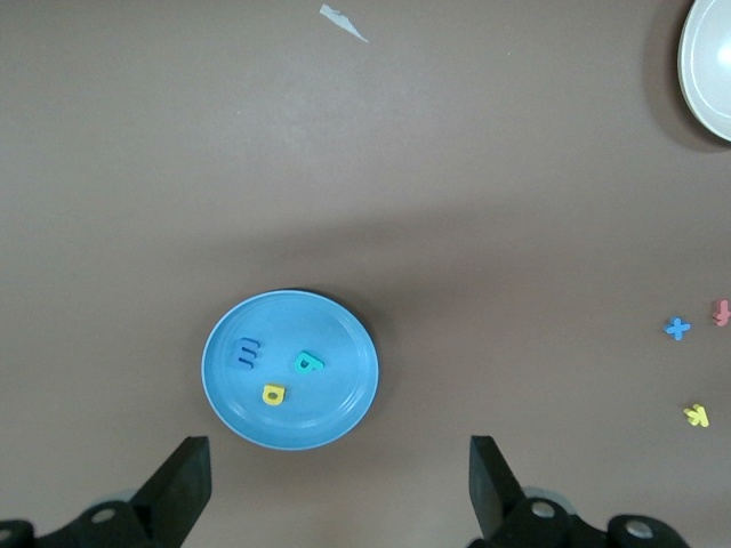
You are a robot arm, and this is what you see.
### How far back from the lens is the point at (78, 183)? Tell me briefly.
In camera coordinates, the point at (78, 183) has a depth of 45.6 centimetres.

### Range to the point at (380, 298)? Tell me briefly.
The estimated depth of the point at (380, 298) from the camera is 51.0 centimetres.

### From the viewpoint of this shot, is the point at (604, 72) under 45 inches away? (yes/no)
yes

